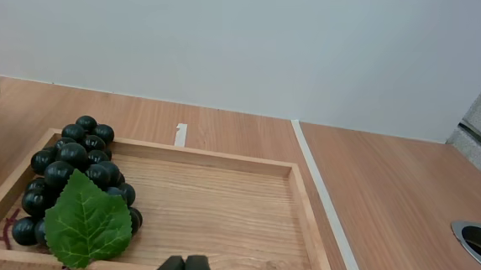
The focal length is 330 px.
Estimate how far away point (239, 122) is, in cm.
46.1
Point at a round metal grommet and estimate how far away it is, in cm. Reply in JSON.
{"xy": [478, 241], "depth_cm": 34.5}
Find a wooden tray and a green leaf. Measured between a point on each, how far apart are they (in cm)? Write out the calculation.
Wooden tray: pixel (231, 220), depth ≈ 29.4 cm
Green leaf: pixel (89, 220), depth ≈ 21.0 cm
Gap in the image plane ≈ 9.4 cm
Depth gap = 29.4 - 21.0 = 8.4 cm
Total distance = √(gap in the image plane² + depth gap²) = √(9.4² + 8.4²) = 12.6 cm
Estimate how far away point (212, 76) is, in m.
0.452
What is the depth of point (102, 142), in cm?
29.4
